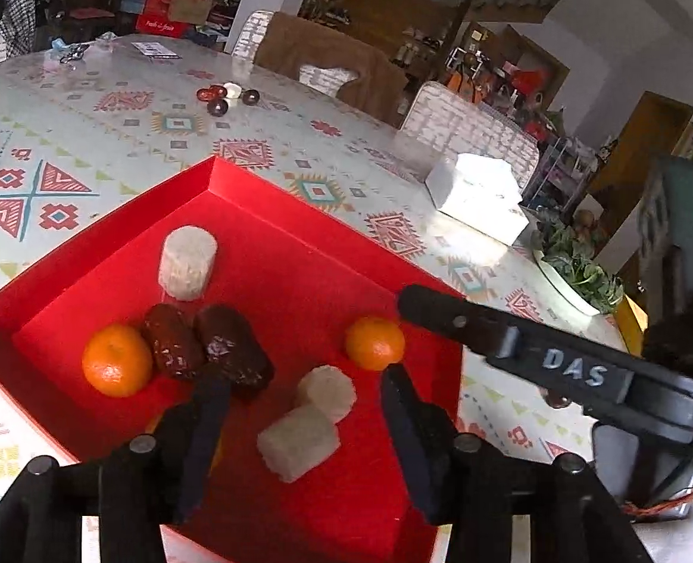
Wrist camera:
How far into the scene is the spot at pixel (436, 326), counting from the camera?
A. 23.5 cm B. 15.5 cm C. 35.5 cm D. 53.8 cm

B. 15.5 cm

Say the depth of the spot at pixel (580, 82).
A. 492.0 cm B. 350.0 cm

B. 350.0 cm

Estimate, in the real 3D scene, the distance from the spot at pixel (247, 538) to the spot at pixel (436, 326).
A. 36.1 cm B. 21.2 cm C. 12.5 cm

C. 12.5 cm

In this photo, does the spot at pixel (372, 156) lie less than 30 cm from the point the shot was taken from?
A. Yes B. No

B. No

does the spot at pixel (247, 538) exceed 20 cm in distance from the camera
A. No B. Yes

A. No

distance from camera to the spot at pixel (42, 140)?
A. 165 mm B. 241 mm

B. 241 mm

